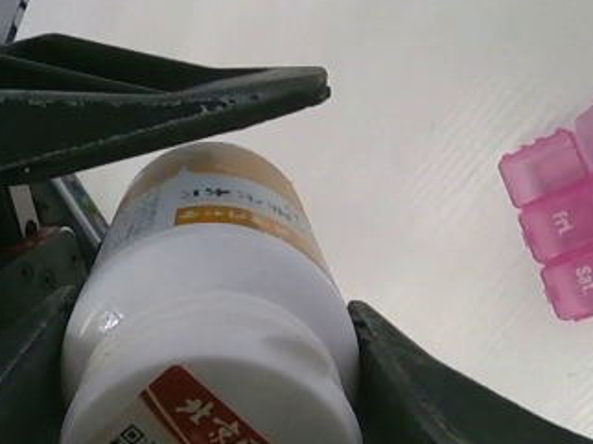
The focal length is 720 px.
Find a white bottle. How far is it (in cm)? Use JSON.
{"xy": [212, 439], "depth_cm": 9.6}
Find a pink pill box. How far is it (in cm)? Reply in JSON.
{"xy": [573, 227], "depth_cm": 33.1}
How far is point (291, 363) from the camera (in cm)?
9.4
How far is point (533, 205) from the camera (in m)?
0.345
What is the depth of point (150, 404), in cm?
9.4
